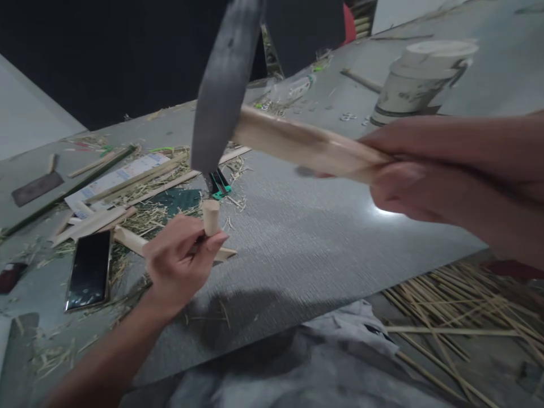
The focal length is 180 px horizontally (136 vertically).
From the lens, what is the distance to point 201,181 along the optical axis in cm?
39.4

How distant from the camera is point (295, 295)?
0.263 meters

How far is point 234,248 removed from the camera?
0.303 m

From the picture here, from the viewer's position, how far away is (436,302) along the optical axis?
0.971 m

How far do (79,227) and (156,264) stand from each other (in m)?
0.361

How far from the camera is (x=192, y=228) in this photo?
0.532ft

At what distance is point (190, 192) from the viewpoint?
14.90 inches

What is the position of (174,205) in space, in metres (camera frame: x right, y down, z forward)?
(-0.212, 0.004, 0.356)

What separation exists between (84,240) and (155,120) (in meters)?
0.567

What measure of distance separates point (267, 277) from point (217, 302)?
87 millimetres

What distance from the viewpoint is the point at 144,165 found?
42.5 centimetres

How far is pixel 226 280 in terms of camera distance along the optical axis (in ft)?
0.896

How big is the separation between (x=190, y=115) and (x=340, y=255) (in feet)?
2.273

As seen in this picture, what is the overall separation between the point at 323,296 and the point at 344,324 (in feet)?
0.513

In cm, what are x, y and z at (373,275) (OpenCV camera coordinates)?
(14.0, 13.4, 28.2)

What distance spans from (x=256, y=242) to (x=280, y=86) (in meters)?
0.599

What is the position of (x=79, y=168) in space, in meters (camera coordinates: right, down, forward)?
(-0.578, -0.142, 0.446)

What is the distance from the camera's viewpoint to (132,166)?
1.404 ft
